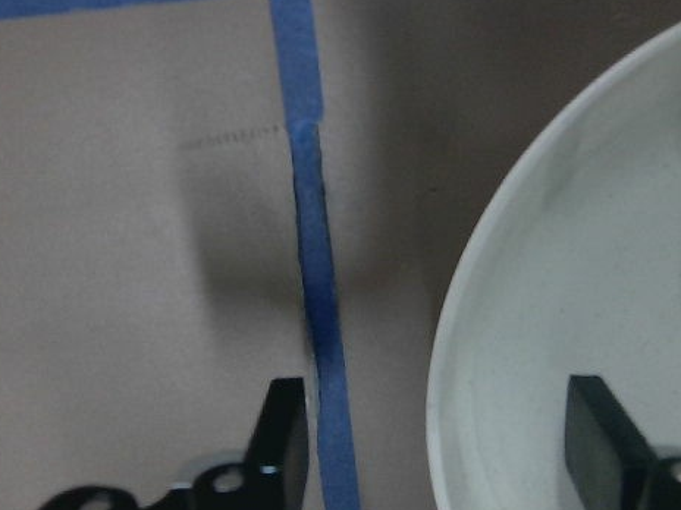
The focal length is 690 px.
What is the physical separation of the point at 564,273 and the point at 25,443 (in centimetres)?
16.5

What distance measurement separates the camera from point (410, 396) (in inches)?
8.07

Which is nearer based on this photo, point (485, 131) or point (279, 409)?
point (279, 409)

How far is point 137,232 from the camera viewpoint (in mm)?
194

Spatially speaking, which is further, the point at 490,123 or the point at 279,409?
the point at 490,123

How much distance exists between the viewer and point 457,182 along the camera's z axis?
188 mm

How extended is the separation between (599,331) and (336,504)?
0.314ft

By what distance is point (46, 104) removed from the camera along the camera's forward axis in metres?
0.184

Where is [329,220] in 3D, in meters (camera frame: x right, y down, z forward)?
(-0.003, -0.010, 0.192)

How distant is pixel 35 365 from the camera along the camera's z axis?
0.204 m

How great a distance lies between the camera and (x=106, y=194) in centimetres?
19.1

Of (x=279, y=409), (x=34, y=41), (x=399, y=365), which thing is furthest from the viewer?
(x=399, y=365)

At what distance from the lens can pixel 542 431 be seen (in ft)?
0.658

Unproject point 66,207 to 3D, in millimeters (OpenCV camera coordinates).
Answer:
(-74, -13, 192)

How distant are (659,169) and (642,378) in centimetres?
6.2

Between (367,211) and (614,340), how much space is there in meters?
0.080

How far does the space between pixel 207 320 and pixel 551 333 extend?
0.323 ft

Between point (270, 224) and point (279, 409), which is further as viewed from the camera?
point (270, 224)

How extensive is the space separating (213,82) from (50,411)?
10.7cm

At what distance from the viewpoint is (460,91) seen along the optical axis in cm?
18.1

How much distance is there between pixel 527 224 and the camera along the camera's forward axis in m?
0.183

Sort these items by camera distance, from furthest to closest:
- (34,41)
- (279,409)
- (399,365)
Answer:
(399,365)
(34,41)
(279,409)

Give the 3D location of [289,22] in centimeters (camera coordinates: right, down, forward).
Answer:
(-1.3, -6.0, 17.7)
